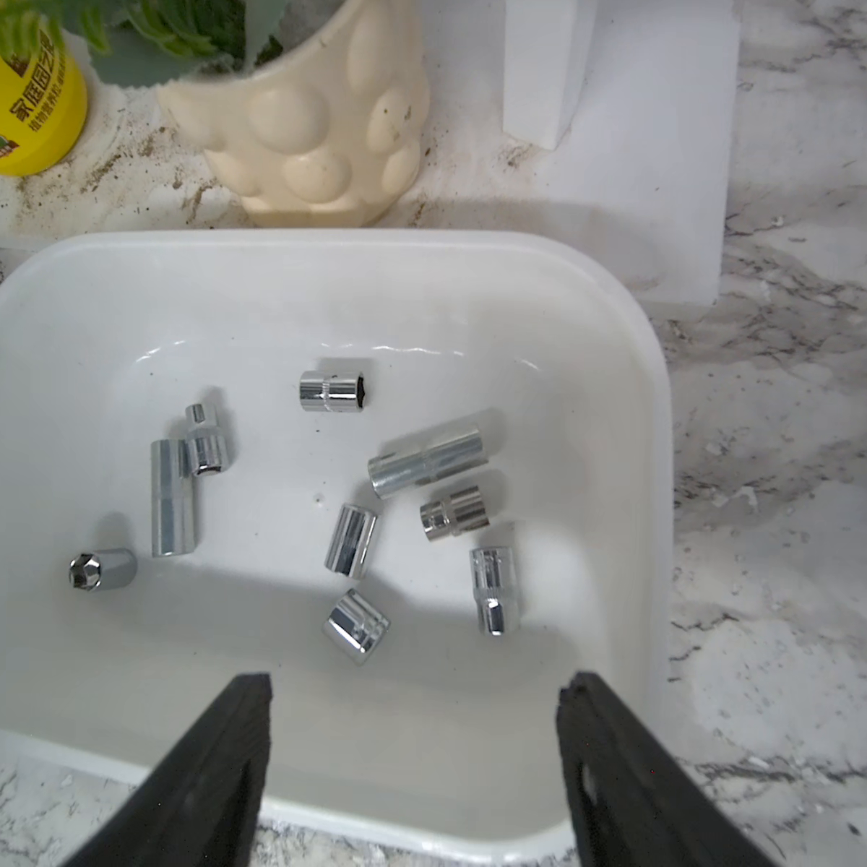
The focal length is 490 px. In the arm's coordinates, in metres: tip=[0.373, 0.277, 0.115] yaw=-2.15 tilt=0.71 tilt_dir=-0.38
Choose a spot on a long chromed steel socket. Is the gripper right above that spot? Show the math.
Long chromed steel socket: pixel (449, 453)
Spot straight below the gripper: (446, 628)
Offset right in the picture: about 0.003 m
Offset up in the picture: about 0.065 m
Picture right, in the arm's axes = (cos(yaw), sin(yaw)) = (cos(-2.15), sin(-2.15)) = (-0.547, -0.837)
Picture up, in the arm's axes = (-sin(yaw), cos(yaw)) = (0.837, -0.547)
Move = offset right * picture right + offset up * picture up = 0.003 * (-0.547, -0.837) + 0.065 * (0.837, -0.547) = (0.053, -0.038) m
Goal = tip + move = (0.373, 0.277) + (0.053, -0.038) = (0.426, 0.239) m
Distance to move = sqrt(0.053^2 + (-0.038)^2) = 0.065 m
Lined up (within 0.02 m)? 0.065 >= 0.02, so no
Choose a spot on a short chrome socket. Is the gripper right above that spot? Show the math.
Short chrome socket: pixel (102, 570)
Spot straight below the gripper: (446, 628)
Offset right in the picture: about -0.145 m
Offset up in the picture: about 0.020 m
Picture right, in the arm's axes = (cos(yaw), sin(yaw)) = (cos(-2.15), sin(-2.15)) = (-0.547, -0.837)
Picture up, in the arm's axes = (-sin(yaw), cos(yaw)) = (0.837, -0.547)
Move = offset right * picture right + offset up * picture up = -0.145 * (-0.547, -0.837) + 0.020 * (0.837, -0.547) = (0.096, 0.110) m
Goal = tip + move = (0.373, 0.277) + (0.096, 0.110) = (0.469, 0.387) m
Distance to move = sqrt(0.096^2 + 0.110^2) = 0.146 m
Lined up (within 0.02 m)? 0.146 >= 0.02, so no
